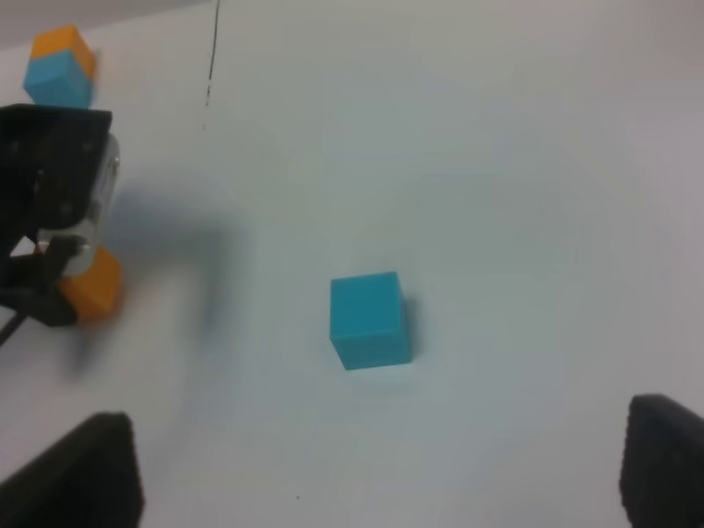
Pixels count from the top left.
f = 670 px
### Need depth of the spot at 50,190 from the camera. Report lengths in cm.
The camera is 34.1 cm from the spot at 50,190.

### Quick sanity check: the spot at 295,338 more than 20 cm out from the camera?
yes

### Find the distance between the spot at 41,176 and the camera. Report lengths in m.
Roughly 0.343 m.

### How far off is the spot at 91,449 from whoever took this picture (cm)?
Around 10.1 cm.

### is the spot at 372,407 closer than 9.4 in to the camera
no

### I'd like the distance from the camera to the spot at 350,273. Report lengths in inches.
Depth: 17.6 in.

